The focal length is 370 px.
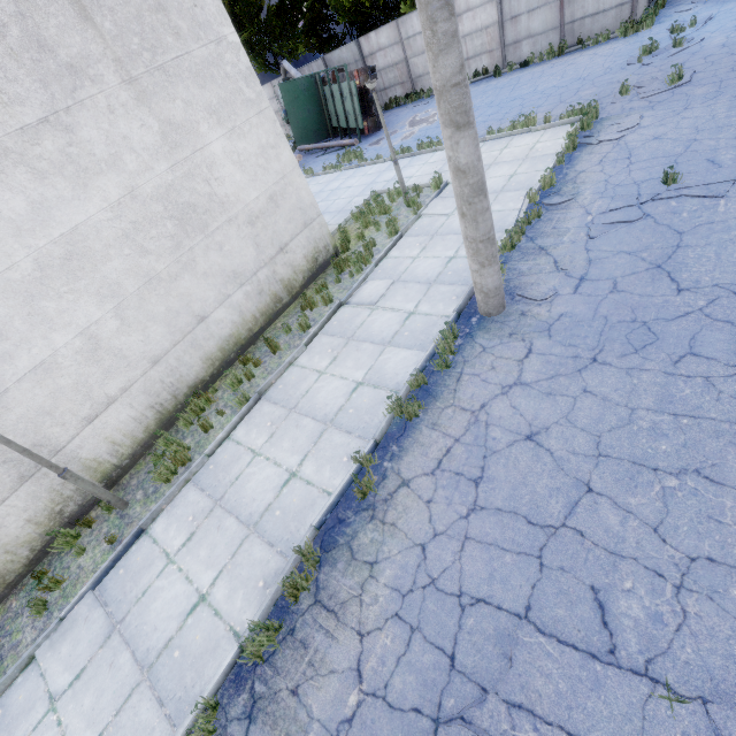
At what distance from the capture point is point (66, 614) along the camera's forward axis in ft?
18.4

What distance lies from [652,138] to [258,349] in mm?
10913

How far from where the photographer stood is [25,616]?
600 centimetres

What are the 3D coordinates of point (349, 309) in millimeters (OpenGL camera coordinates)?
(-451, 1381, -8750)

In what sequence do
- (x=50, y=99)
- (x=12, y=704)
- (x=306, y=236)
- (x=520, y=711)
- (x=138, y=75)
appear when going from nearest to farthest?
1. (x=520, y=711)
2. (x=12, y=704)
3. (x=50, y=99)
4. (x=138, y=75)
5. (x=306, y=236)

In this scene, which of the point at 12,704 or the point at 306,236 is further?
the point at 306,236

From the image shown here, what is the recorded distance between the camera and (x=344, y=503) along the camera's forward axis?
5.26 meters

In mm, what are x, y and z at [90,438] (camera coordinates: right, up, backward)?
(-5280, -1345, -6996)

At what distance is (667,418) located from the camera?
174 inches

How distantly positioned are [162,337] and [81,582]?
449 centimetres

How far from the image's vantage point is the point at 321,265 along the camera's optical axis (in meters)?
10.6

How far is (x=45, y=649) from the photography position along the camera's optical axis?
5.36 meters

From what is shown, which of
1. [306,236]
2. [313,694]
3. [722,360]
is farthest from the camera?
[306,236]

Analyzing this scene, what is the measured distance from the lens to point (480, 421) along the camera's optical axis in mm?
5352

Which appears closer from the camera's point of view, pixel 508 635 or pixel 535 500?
pixel 508 635

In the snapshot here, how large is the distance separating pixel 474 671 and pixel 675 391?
4.00 meters

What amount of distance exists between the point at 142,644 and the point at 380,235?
10323 mm

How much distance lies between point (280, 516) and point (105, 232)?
586cm

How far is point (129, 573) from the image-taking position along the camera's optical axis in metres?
5.83

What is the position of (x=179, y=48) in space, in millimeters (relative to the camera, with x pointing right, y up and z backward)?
(-3553, 6030, -6953)

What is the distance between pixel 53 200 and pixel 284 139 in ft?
16.9

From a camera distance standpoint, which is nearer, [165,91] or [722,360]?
[722,360]

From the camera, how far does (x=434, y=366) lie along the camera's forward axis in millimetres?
6309
